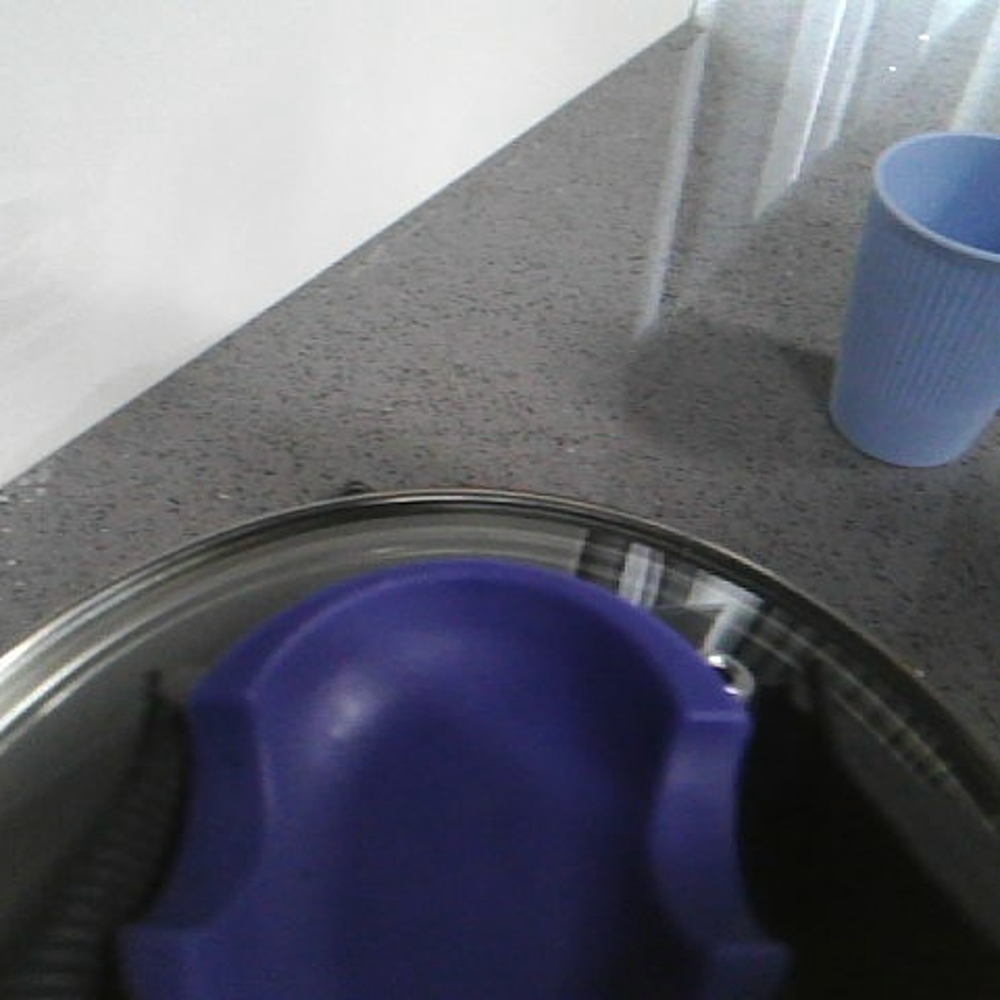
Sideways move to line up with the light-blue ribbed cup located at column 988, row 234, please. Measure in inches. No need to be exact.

7 inches to the right

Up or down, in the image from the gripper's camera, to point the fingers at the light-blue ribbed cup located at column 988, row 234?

up

